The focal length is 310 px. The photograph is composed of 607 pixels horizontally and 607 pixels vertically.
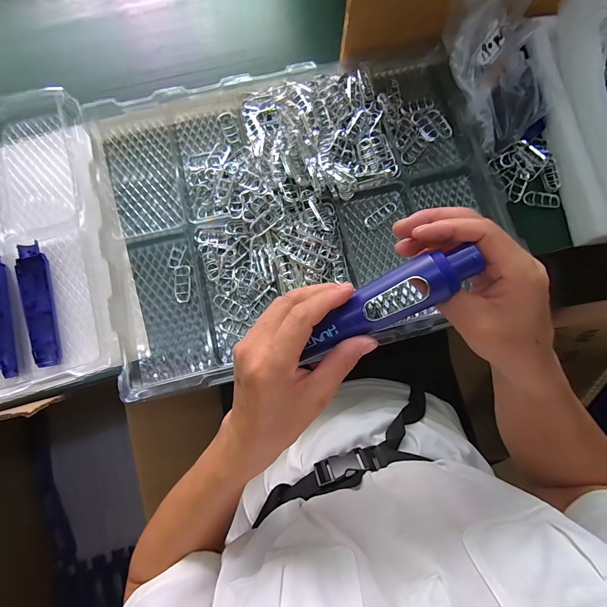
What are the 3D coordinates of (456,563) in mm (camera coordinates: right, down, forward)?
(120, 203, 241)

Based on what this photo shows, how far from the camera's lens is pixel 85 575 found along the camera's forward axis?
0.68m

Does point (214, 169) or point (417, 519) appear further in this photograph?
point (214, 169)

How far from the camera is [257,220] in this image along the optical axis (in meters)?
0.41

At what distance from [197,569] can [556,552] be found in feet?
0.97

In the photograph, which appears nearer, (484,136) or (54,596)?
(484,136)

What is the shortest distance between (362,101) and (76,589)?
110.8 cm

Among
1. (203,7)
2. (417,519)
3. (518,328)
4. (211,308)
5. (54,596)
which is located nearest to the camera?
(518,328)

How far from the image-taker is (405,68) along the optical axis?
50.0 centimetres

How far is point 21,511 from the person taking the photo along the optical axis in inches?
24.91

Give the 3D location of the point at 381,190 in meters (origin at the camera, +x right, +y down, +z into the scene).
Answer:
(0.117, -0.169, 0.462)

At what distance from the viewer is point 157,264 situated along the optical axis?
0.43 m

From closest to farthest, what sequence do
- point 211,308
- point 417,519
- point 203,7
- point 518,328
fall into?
point 518,328 → point 417,519 → point 211,308 → point 203,7

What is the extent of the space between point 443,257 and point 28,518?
0.93 metres

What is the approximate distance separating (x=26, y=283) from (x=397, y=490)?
52.1cm

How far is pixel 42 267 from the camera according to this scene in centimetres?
42.1

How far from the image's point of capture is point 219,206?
43.8 cm

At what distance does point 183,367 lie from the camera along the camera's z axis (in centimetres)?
40.6

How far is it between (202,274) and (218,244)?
47mm

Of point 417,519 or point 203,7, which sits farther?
point 203,7

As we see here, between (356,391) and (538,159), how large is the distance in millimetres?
442

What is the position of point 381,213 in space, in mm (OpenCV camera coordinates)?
(115, -133, 453)

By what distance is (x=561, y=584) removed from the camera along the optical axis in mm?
206
